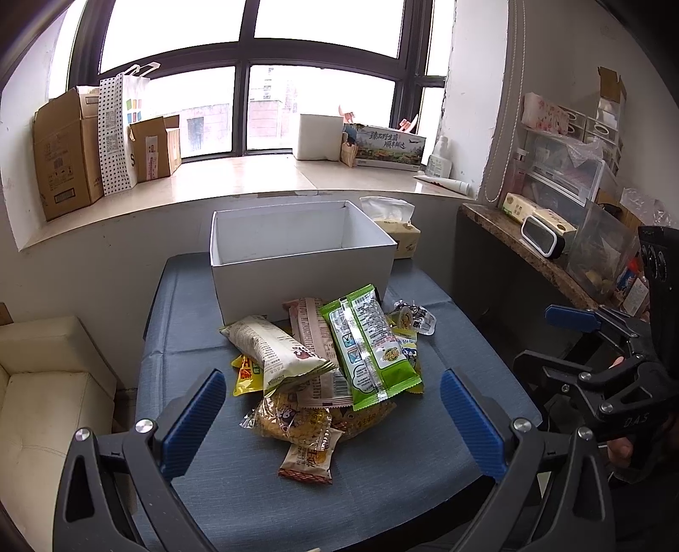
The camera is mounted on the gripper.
* **the white box at 297,259 observed depth:** 35.8 cm
* **the point at 253,482 depth:** 22.0 cm
* **closest between the point at 395,80 and the point at 487,296:** the point at 395,80
* **range delta the point at 500,232 minus the point at 164,215:** 13.0 cm
* **farther from viewpoint the point at 405,418 vs the point at 200,299:** the point at 200,299
* **range the white box at 297,259 to the point at 405,418:** 25.9 cm
* **the point at 500,232 → the point at 487,296 length:** 66.5 cm
